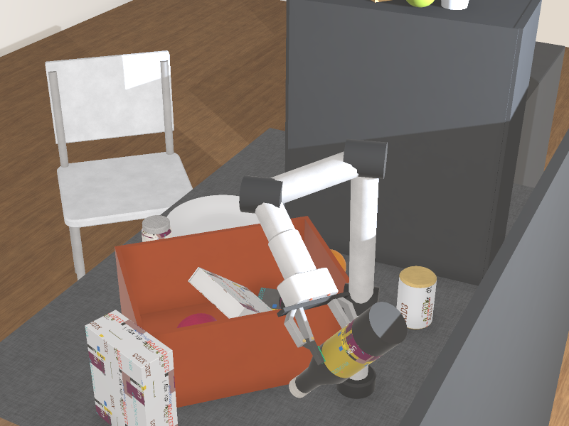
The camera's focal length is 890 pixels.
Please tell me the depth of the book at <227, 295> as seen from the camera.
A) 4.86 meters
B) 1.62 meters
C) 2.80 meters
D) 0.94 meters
B
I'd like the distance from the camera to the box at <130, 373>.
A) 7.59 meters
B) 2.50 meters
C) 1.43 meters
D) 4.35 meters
C
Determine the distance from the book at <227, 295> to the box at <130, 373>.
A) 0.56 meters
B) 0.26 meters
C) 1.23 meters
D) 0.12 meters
B
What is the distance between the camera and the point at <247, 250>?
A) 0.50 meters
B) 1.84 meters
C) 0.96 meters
B
